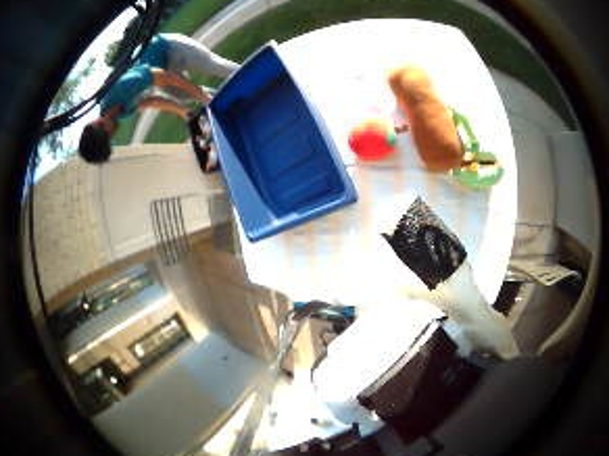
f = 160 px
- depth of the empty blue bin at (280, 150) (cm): 35.6
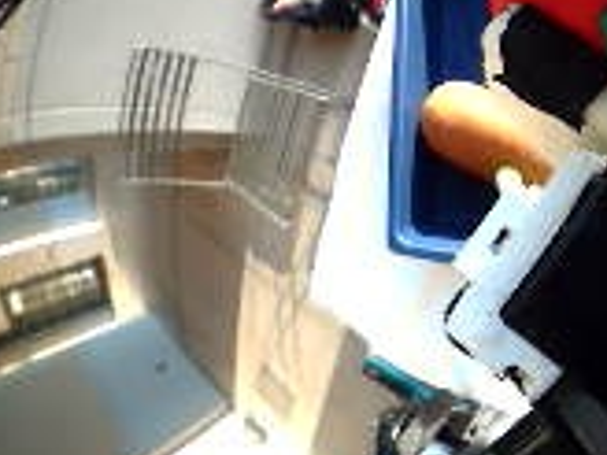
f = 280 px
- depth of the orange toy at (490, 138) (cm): 18.3
